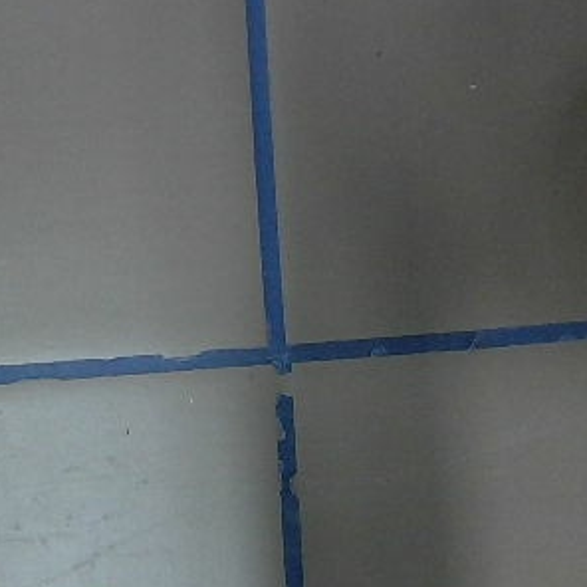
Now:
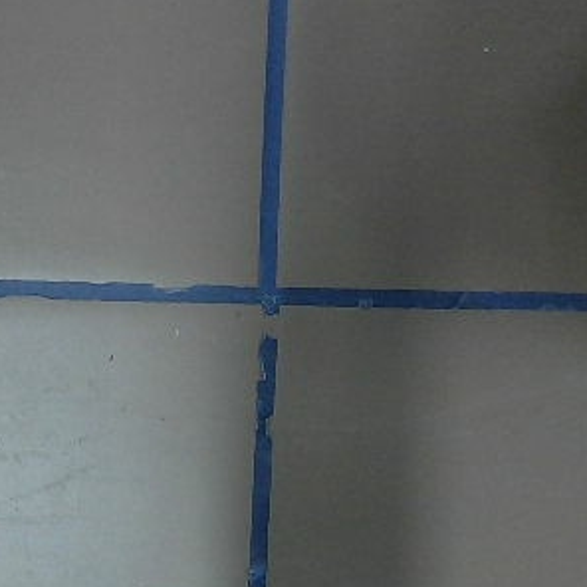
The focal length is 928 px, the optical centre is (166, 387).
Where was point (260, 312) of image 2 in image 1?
[273, 372]
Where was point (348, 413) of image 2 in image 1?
[372, 465]
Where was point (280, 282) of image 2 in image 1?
[289, 340]
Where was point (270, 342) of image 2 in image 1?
[286, 400]
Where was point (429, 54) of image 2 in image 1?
[415, 98]
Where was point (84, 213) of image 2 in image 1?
[86, 291]
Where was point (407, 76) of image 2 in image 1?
[396, 122]
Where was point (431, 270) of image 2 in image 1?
[442, 313]
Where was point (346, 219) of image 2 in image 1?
[349, 270]
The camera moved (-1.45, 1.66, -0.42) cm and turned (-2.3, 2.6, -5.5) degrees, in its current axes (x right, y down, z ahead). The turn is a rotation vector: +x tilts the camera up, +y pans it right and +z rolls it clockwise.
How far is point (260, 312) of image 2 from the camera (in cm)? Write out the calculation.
In image 1: (273, 372)
Lens distortion: small
Corrected for the turn = (273, 372) rotated by (2.3, -2.6, 5.5) degrees = (233, 343)
Disparity in y = 343 - 312 = 31 px
Pixels from centre = 343 - 387 = -44 px
Depth = (focal length · move down - pixels from centre · move ahead) / disparity = (928 · 1.66 - (-44) · (-0.42)) / 31 = (1540.48 - 18.48) / 31 = 1522 / 31 = 49.1 cm
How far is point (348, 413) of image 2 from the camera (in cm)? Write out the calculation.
In image 1: (372, 465)
Lens distortion: small
Corrected for the turn = (372, 465) rotated by (2.3, -2.6, 5.5) degrees = (321, 444)
Disparity in y = 444 - 413 = 31 px
Pixels from centre = 444 - 387 = 57 px
Depth = (focal length · move down - pixels from centre · move ahead) / disparity = (928 · 1.66 - 57 · (-0.42)) / 31 = (1540.48 - (-23.94)) / 31 = 1564.42 / 31 = 50.5 cm
